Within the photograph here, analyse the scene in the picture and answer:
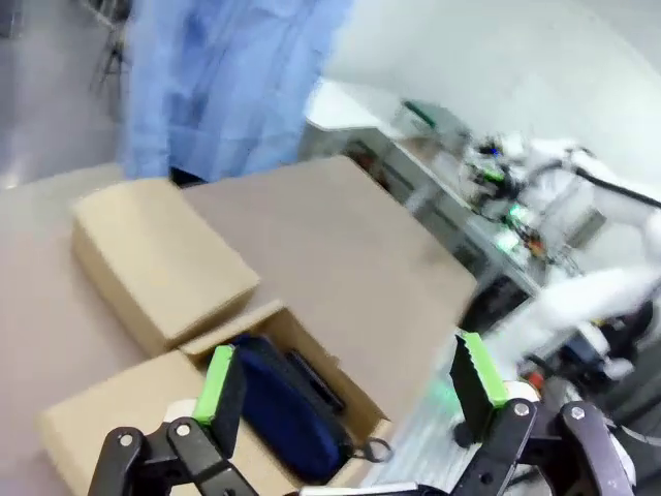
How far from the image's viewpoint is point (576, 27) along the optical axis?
7.745 feet

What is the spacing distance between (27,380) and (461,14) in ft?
13.155

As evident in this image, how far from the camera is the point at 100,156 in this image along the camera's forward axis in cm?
180.6

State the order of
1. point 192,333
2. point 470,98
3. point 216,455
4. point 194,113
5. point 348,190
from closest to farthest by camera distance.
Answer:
point 216,455 → point 192,333 → point 194,113 → point 348,190 → point 470,98

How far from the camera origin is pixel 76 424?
257mm

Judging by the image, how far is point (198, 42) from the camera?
61.6 centimetres

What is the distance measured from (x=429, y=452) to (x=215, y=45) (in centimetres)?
96.9

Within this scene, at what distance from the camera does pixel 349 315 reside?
2.358 feet

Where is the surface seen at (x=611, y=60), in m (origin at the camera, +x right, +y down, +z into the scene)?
(2.426, -1.661, 2.250)

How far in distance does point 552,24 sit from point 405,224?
3.004m

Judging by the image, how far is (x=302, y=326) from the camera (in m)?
0.538

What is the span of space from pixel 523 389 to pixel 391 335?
0.664 metres

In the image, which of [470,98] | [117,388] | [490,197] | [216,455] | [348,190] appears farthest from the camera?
[470,98]

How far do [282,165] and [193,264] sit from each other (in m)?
0.565

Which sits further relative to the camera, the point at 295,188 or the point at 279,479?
the point at 295,188

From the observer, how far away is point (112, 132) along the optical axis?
6.464 feet

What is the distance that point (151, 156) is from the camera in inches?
26.94

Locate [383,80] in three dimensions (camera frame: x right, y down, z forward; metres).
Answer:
(0.556, -1.804, 3.597)

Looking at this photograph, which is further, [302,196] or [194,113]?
[302,196]

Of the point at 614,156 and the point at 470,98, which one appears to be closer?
the point at 614,156

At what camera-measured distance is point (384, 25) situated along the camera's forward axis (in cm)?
298.6

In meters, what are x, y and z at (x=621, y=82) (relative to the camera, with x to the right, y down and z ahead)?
(2.490, -1.465, 2.260)

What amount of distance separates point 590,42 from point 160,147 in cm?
349.2
